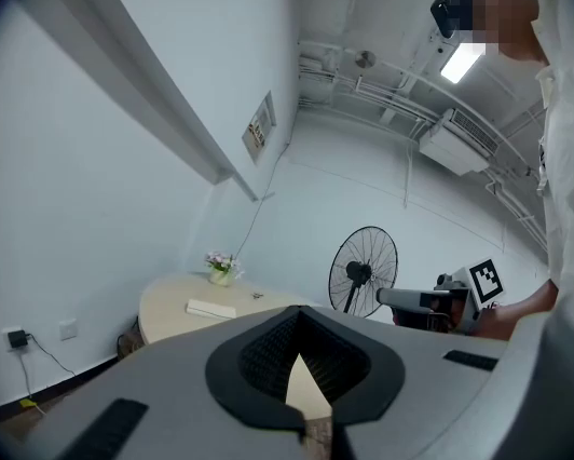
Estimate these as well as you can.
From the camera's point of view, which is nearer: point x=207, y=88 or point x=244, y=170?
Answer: I'd say point x=207, y=88.
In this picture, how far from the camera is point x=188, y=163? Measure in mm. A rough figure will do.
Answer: Around 884 millimetres.
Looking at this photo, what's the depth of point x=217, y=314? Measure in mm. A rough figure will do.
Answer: The camera is 489 millimetres from point x=217, y=314.
